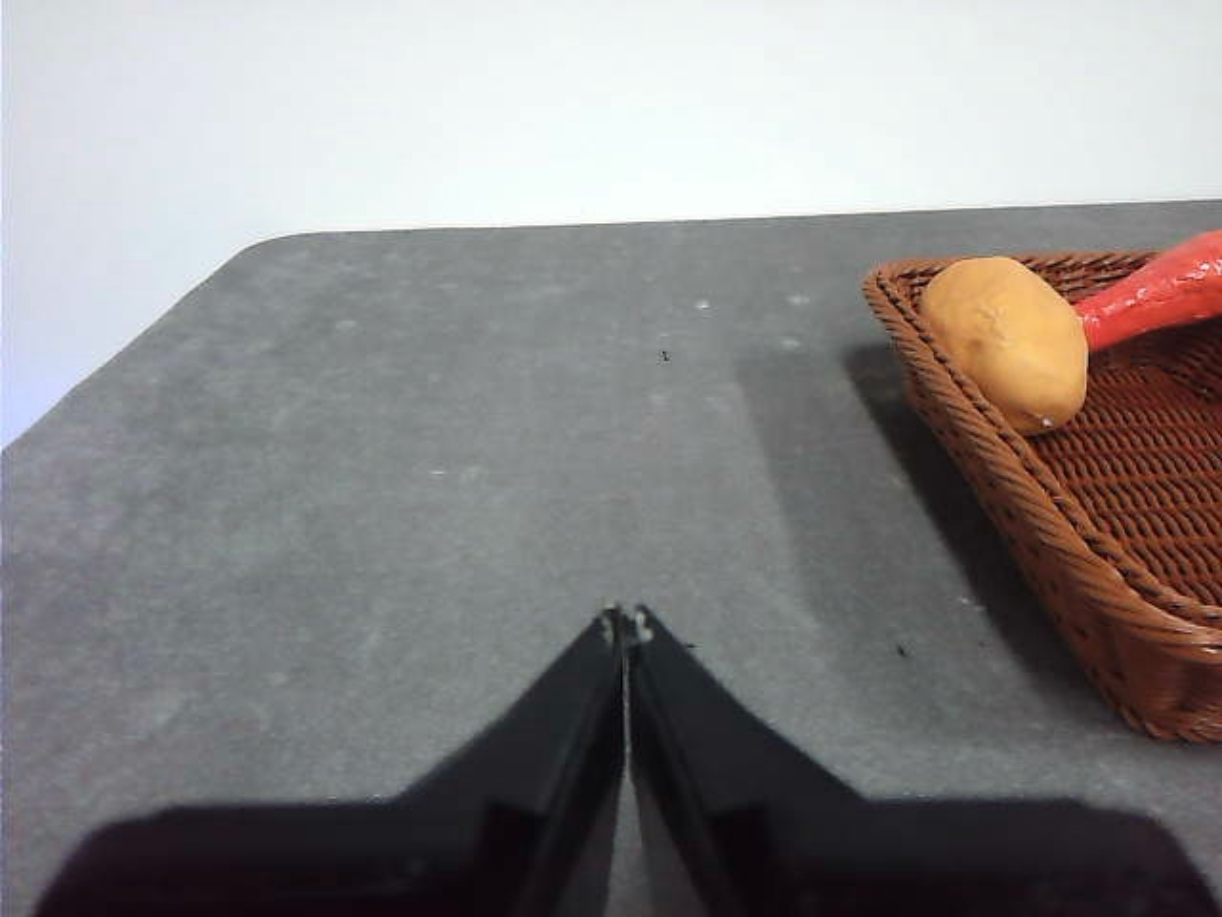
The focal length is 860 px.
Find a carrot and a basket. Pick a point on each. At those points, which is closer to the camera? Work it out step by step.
Carrot: at (1156, 291), depth ≈ 40.8 cm
Basket: at (1070, 518), depth ≈ 25.5 cm
Comparison: 25.5 < 40.8
Answer: basket
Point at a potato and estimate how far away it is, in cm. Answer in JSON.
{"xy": [1007, 342], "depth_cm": 36.3}
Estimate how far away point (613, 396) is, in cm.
46.7
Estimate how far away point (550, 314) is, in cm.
57.1
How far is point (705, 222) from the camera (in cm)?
73.5
